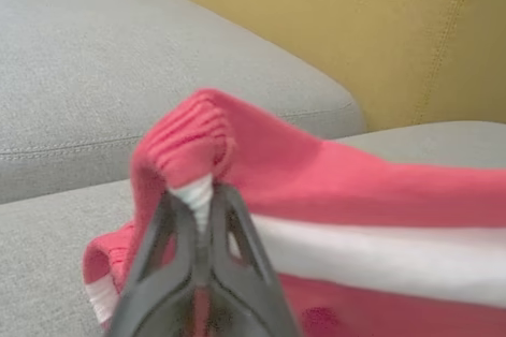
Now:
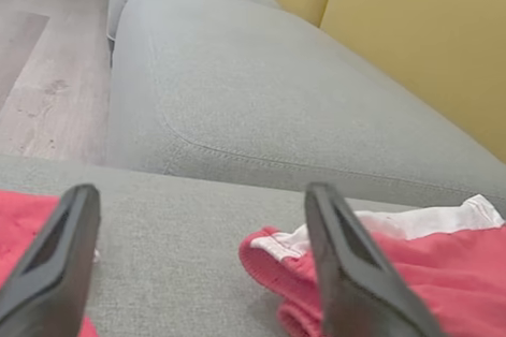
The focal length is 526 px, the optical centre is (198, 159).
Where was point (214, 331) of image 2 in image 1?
out of view
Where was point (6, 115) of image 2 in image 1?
out of view
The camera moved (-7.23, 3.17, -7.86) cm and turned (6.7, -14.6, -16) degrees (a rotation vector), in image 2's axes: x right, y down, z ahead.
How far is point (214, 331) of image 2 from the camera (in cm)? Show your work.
Match in image 1: out of view, so can't triangulate
Depth by eye: about 25.8 cm
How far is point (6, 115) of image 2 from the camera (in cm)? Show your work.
Match in image 1: out of view, so can't triangulate
Depth by eye: about 126.6 cm
